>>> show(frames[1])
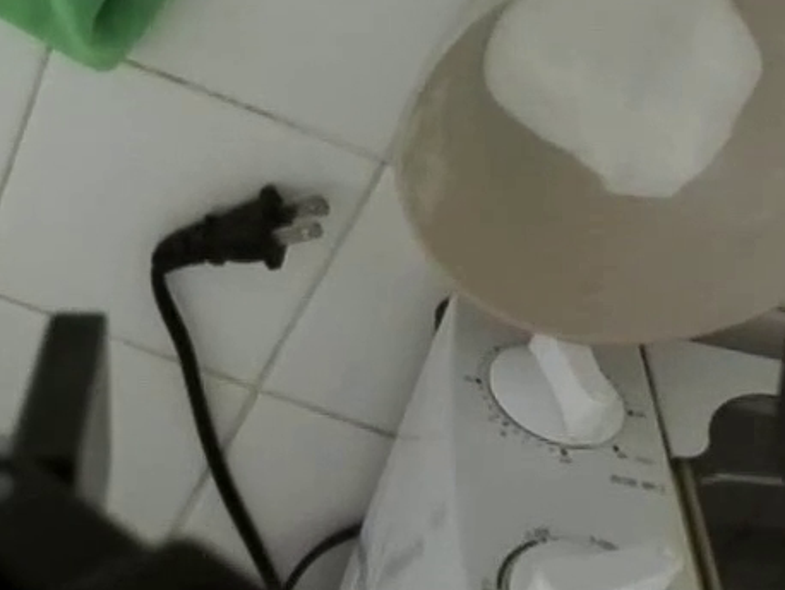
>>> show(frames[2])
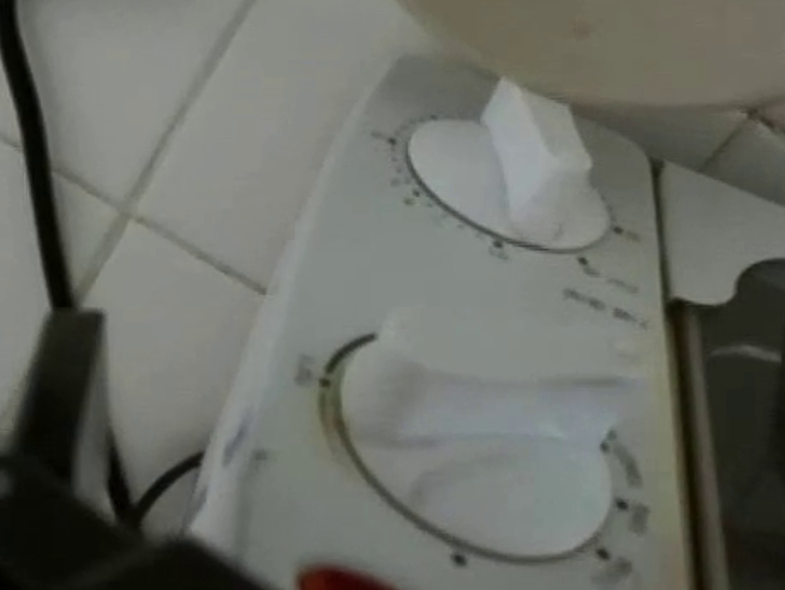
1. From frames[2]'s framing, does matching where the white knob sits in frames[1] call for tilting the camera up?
Yes.
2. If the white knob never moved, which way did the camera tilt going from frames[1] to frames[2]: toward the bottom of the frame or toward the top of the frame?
Toward the bottom of the frame.
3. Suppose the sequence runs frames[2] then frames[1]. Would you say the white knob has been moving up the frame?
No.
